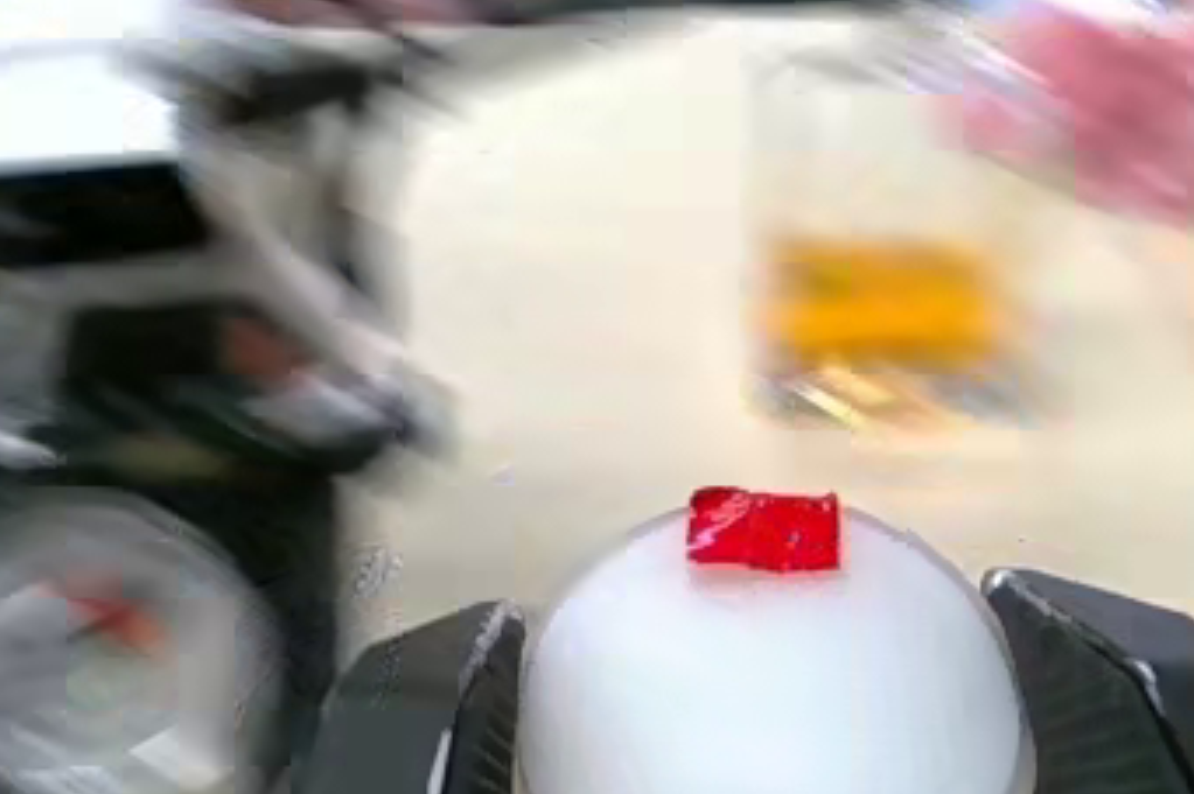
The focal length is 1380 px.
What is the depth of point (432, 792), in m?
0.070
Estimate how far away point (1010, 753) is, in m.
0.091
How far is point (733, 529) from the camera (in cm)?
10.0
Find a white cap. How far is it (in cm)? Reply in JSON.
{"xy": [772, 767], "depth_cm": 8.7}
